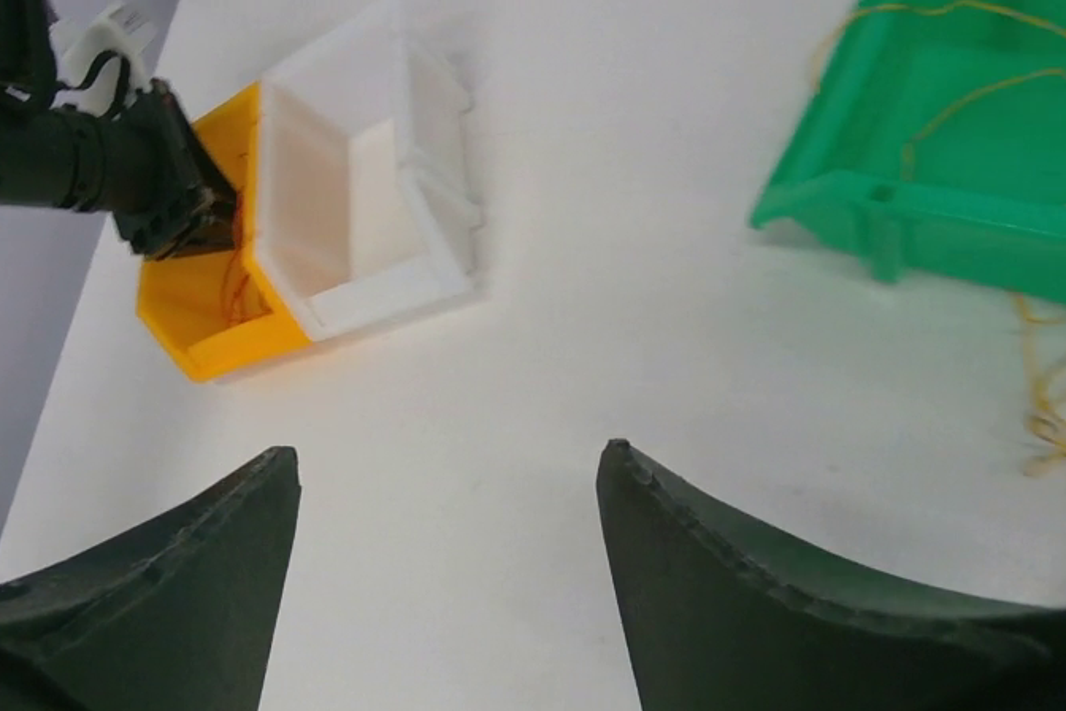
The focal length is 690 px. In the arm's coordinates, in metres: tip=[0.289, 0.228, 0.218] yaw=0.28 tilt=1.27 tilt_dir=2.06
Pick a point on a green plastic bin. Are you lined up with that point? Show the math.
Green plastic bin: pixel (977, 221)
Where the gripper would land if lowered straight down: (708, 533)
Error right in the picture: about 0.116 m
Error up in the picture: about 0.086 m
Picture right, in the arm's axes = (cos(yaw), sin(yaw)) = (cos(0.28), sin(0.28)) = (0.961, 0.276)
Picture up, in the arm's axes = (-sin(yaw), cos(yaw)) = (-0.276, 0.961)
Move = error right * picture right + error up * picture up = 0.116 * (0.961, 0.276) + 0.086 * (-0.276, 0.961) = (0.088, 0.115) m
Target = tip + move = (0.289, 0.228) + (0.088, 0.115) = (0.377, 0.343) m
Length of the move = sqrt(0.088^2 + 0.115^2) = 0.145 m
Lined up (within 0.02 m)? 0.145 >= 0.02, so no
